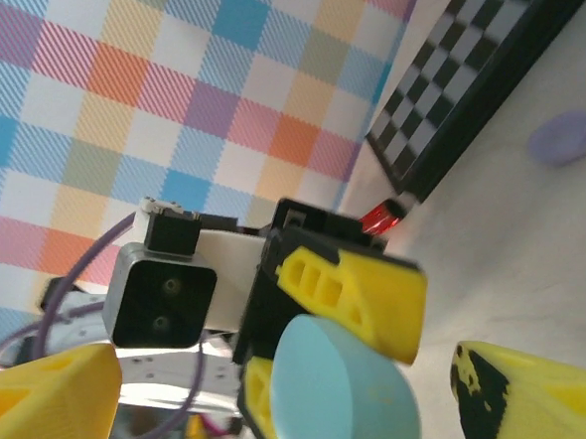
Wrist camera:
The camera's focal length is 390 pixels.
Depth-wise, the case at [343, 383] or the spot at [406, 23]: which comes first? Format: JSON
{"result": "case at [343, 383]"}
Depth-wise, the spot at [559, 314] or the spot at [518, 378]: which comes first? Format: JSON
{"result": "spot at [518, 378]"}
Depth-wise, the spot at [51, 108] or the spot at [310, 209]: which comes first? Format: JSON
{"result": "spot at [310, 209]"}
Depth-wise, the spot at [51, 180] or the spot at [122, 337]: which comes first? Format: JSON
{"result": "spot at [122, 337]"}
